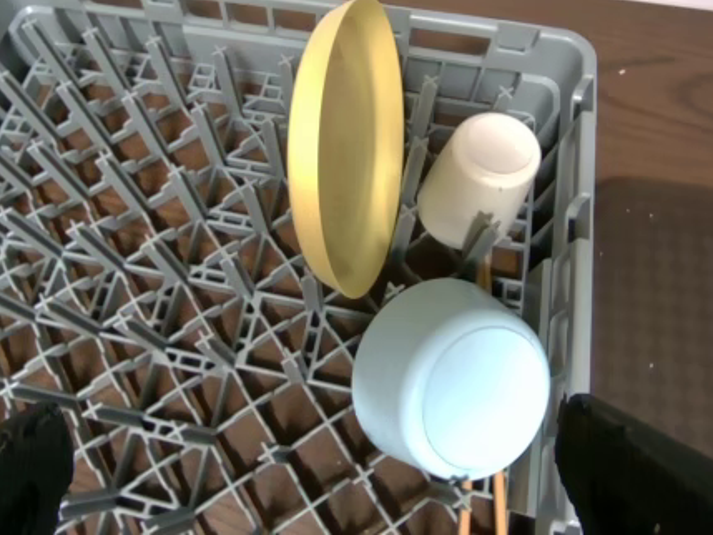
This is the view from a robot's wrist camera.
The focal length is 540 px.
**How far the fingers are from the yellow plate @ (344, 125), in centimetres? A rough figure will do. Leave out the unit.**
30

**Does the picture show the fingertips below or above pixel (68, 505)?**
above

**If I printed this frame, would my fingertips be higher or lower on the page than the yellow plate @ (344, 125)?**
lower

